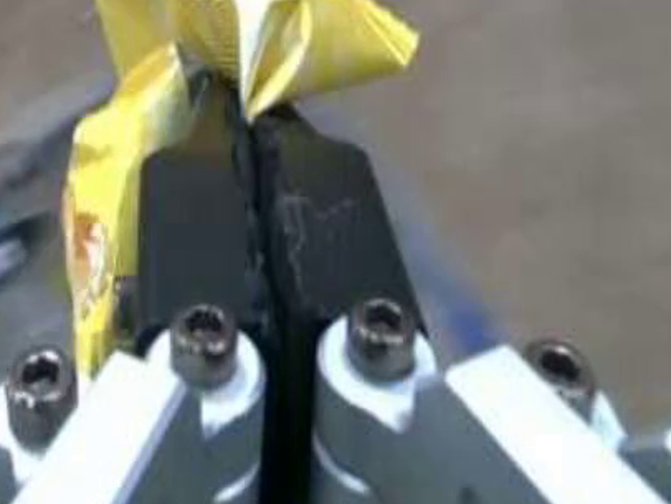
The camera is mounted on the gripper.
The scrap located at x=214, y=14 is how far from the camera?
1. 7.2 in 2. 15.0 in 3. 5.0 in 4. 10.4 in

3

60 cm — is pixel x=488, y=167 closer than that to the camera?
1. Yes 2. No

2

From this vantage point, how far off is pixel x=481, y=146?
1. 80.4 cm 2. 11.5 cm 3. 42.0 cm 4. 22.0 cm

1

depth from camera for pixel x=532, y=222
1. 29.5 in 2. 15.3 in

1

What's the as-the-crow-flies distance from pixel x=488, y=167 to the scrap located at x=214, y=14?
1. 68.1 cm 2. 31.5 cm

1

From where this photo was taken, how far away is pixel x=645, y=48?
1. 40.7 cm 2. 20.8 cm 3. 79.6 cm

3

